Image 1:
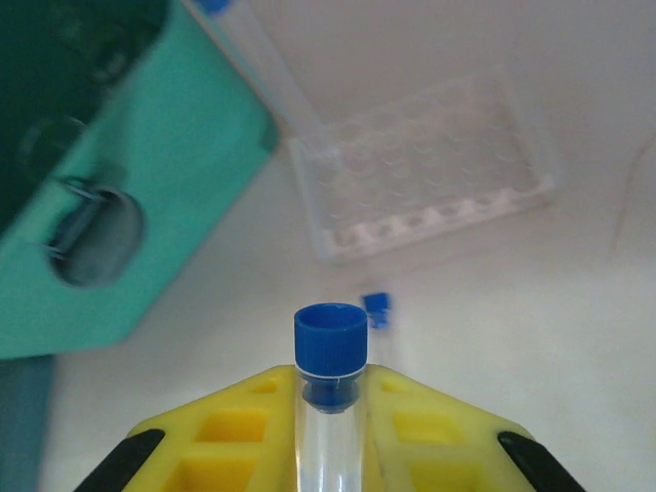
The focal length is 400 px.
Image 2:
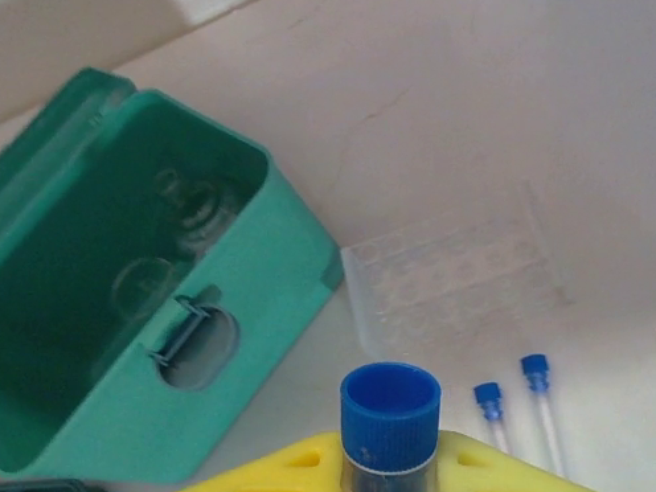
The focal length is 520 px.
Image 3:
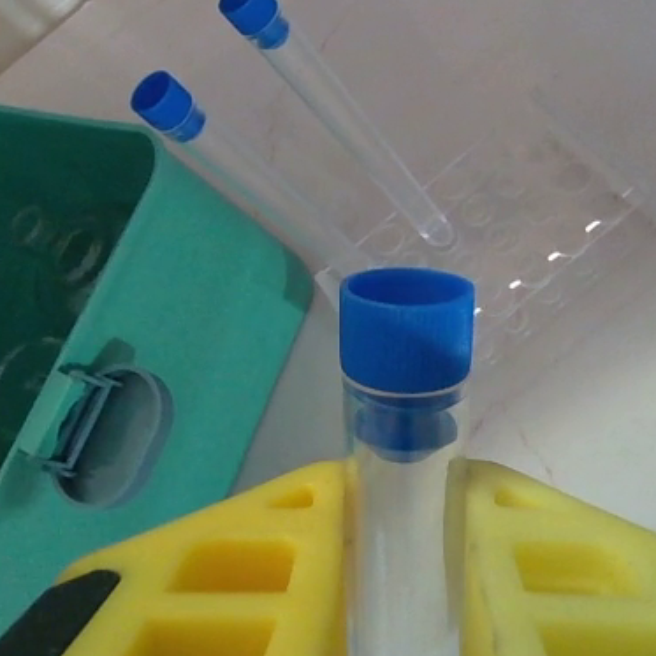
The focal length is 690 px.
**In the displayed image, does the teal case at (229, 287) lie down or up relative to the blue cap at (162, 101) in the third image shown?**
down

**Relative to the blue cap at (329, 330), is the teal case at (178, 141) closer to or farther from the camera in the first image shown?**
farther

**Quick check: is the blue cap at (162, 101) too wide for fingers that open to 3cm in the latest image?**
nope

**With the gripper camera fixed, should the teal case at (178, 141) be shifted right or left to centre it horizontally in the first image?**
right

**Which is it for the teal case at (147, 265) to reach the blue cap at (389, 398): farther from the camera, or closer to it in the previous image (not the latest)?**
closer

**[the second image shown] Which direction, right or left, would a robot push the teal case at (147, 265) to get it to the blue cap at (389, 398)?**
right

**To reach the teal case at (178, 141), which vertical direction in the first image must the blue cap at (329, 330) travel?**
up

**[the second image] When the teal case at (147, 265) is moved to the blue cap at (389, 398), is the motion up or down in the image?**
down

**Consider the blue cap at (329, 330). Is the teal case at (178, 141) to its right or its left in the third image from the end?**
left

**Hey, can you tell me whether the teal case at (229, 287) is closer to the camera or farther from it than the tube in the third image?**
farther

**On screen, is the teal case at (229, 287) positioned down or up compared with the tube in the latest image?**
down

